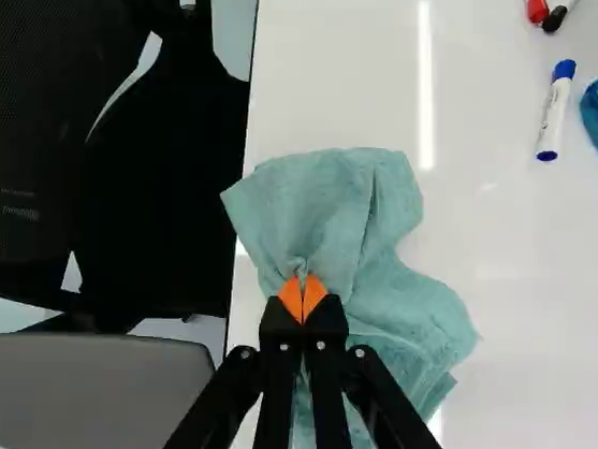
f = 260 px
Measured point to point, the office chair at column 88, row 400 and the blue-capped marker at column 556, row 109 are 0.498m apart.
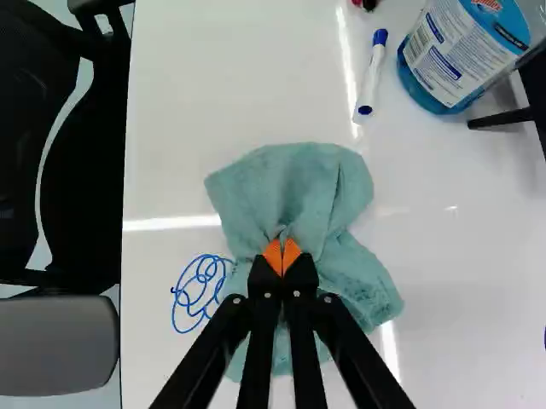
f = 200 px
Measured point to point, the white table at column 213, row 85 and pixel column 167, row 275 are 0.234m apart.
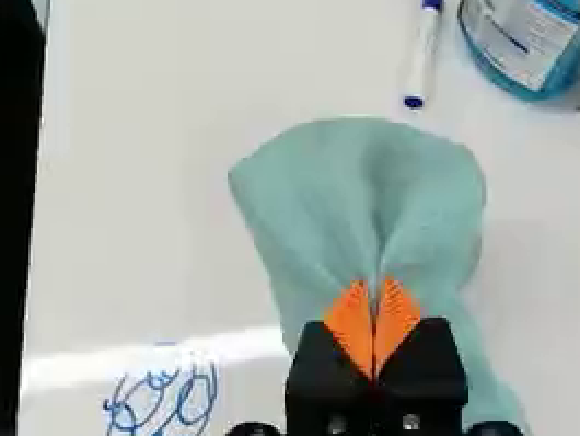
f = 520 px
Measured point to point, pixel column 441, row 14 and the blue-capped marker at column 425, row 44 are 0.049m apart.
